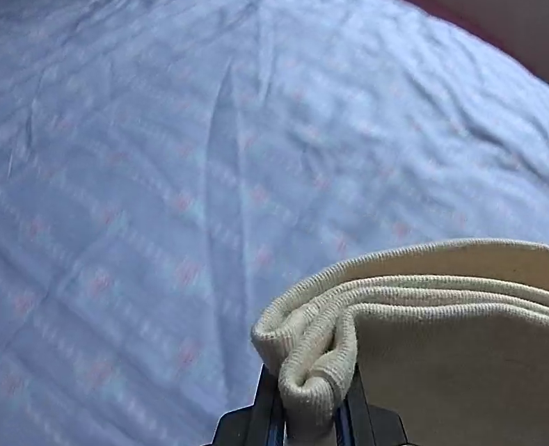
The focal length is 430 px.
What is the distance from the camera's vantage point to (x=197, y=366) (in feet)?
0.948

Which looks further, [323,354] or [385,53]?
[385,53]

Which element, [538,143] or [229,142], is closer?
[229,142]

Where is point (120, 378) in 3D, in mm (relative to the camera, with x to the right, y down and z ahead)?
(-111, 107, 276)

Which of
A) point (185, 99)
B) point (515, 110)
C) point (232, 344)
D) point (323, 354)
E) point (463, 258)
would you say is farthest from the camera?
point (515, 110)

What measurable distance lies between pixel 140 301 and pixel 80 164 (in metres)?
0.167

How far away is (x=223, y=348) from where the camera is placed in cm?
29.9

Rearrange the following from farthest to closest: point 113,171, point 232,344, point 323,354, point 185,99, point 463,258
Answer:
point 185,99, point 113,171, point 232,344, point 463,258, point 323,354

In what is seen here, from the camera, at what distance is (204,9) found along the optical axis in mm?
618

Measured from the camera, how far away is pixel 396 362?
0.381ft

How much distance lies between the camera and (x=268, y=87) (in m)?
0.495

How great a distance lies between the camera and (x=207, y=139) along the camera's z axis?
0.428m

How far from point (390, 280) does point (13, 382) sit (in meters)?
0.287

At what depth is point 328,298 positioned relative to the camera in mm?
114

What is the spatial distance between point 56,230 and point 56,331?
9.5cm

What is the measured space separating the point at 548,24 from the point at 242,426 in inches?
65.79

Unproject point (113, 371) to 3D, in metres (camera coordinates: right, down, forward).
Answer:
(-0.117, 0.103, 0.278)

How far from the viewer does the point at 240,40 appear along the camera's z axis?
561 mm

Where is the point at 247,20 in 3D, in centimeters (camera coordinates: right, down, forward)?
(-4.6, -30.9, 60.3)

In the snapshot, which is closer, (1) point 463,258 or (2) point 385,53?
(1) point 463,258

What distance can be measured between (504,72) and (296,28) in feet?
1.199

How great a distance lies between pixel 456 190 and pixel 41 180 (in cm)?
42.4

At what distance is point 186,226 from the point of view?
36.1 centimetres
